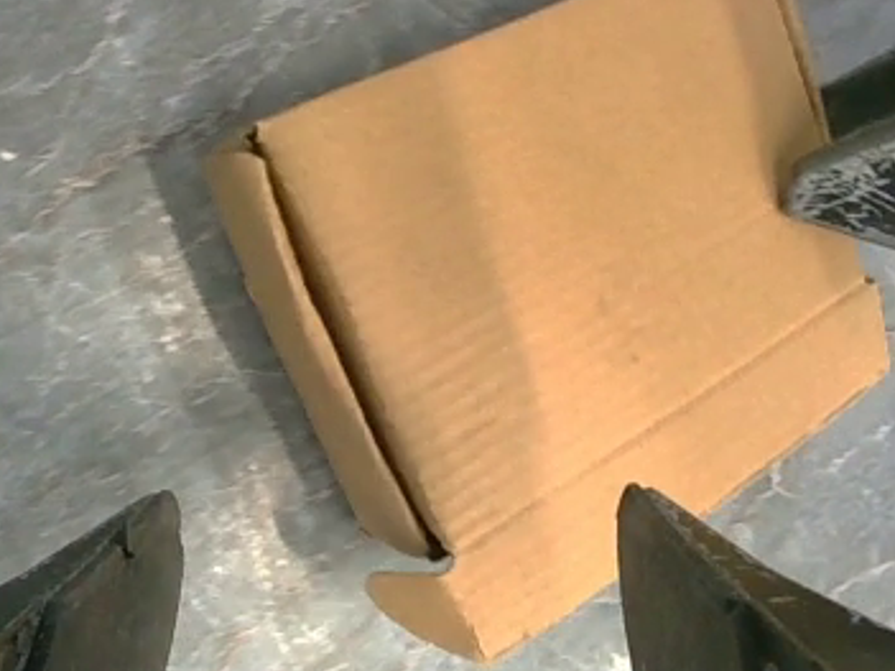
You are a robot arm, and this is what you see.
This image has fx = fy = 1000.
The Euclidean distance from the gripper fingertips to the plain brown cardboard paper box at (534, 284) is 59 mm.
